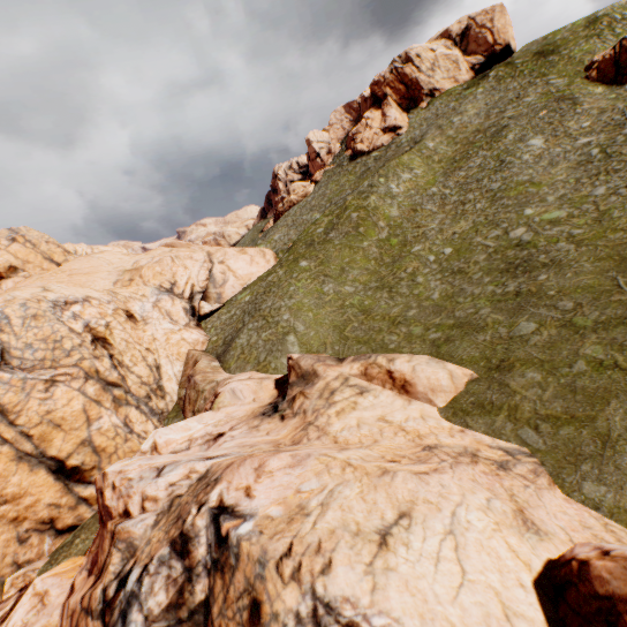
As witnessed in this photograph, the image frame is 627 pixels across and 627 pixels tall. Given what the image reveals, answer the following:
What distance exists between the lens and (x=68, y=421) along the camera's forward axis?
23.6 metres

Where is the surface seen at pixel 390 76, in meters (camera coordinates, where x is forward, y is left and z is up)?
(74.66, -14.91, 46.19)

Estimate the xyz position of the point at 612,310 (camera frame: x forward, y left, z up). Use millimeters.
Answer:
(18020, -14408, 96)

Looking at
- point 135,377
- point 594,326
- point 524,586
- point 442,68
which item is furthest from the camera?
point 442,68

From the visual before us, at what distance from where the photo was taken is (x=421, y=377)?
19.2m

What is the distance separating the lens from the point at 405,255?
3652 centimetres

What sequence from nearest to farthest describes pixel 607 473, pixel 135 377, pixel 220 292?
pixel 607 473 < pixel 135 377 < pixel 220 292

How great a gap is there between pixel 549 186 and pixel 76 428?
1663 inches

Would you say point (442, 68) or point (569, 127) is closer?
point (569, 127)

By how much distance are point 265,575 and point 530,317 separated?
63.7ft

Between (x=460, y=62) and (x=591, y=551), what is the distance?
84.6 m

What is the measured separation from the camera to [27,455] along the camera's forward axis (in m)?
21.9

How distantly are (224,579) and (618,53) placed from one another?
64.5 m

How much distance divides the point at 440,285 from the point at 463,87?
56743 millimetres

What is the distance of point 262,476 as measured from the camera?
1103 cm

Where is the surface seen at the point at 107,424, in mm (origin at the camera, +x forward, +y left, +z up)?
(25070, 14305, -7761)

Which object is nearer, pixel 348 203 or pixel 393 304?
pixel 393 304

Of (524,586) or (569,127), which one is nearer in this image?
(524,586)

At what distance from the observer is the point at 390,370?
20138 millimetres

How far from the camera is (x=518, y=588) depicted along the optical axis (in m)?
7.86

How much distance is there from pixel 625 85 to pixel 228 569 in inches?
2329

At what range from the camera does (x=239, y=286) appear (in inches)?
1802

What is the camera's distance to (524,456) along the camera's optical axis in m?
13.6
